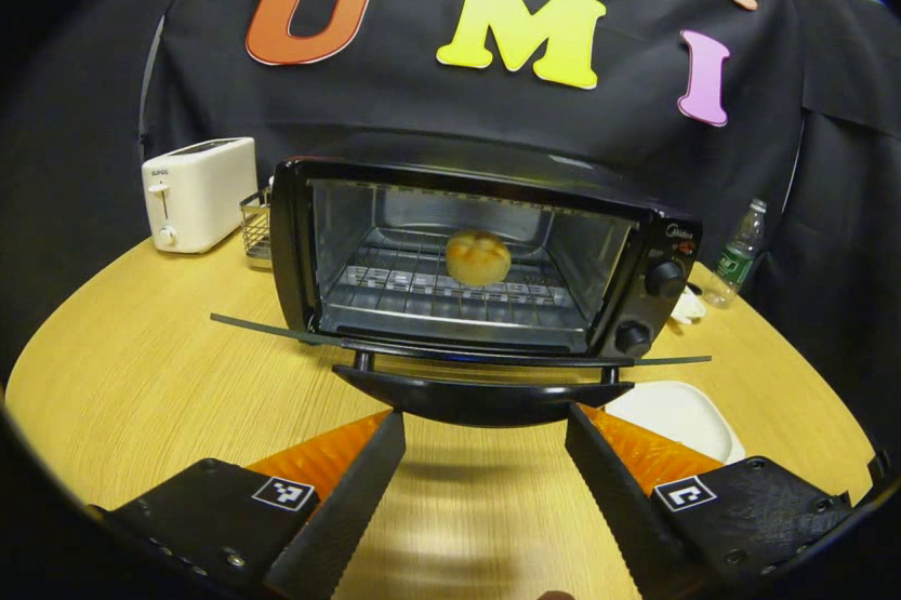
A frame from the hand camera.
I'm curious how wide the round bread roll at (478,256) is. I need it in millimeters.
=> That'd be about 61 mm.
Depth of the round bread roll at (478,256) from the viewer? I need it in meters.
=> Its depth is about 0.319 m.
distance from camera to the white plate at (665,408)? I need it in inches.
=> Roughly 10.7 in from the viewpoint.
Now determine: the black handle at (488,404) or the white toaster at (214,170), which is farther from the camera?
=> I think the white toaster.
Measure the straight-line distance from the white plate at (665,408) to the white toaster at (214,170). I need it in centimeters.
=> 62.5 cm or so.
